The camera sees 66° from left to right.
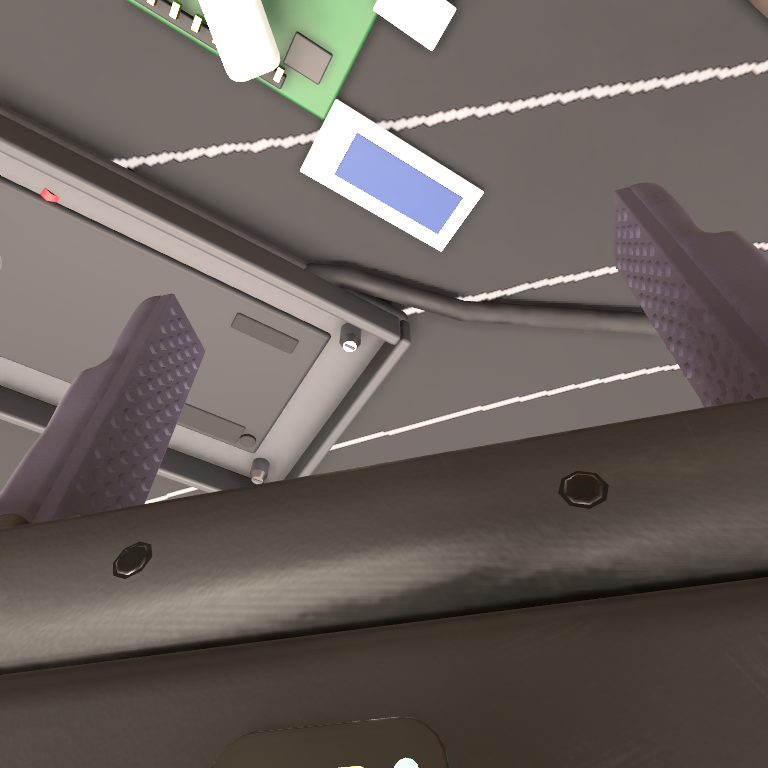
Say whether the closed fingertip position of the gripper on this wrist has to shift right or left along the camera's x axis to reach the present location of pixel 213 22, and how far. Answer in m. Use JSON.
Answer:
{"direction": "left", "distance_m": 0.083}

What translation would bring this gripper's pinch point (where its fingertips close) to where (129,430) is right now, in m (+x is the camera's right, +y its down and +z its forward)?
(-0.054, 0.037, -0.029)

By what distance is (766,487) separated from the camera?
54mm

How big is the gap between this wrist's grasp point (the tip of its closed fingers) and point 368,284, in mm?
268

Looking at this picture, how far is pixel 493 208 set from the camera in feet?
1.293

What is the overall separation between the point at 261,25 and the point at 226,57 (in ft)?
0.076

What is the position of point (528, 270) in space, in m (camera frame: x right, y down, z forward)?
(0.105, -0.082, 0.424)

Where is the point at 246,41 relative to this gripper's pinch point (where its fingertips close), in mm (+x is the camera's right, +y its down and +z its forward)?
(-67, -137, 130)

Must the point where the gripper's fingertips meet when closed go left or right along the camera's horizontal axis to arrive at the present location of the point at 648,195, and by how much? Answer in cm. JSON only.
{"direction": "right", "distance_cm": 5.6}

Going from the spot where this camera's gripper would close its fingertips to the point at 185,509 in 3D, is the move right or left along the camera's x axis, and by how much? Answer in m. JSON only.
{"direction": "left", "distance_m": 0.026}

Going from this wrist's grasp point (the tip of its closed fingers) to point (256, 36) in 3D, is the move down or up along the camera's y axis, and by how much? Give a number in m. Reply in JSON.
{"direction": "up", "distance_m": 0.138}

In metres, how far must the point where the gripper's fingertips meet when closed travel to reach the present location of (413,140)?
0.250

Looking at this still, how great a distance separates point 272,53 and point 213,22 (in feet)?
0.100

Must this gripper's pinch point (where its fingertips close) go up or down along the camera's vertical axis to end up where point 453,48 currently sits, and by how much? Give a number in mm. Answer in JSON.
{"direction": "up", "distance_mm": 164}

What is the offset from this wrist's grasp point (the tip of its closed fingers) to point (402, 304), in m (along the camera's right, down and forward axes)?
(0.013, -0.033, 0.292)

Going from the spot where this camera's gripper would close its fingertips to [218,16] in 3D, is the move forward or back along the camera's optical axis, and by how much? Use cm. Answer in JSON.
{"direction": "forward", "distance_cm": 12.7}

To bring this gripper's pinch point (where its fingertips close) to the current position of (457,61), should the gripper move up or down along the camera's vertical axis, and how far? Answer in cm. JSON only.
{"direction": "up", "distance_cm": 15.9}

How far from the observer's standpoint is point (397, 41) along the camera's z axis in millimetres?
332

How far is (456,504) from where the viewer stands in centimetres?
6.2

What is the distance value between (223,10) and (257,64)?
0.087ft
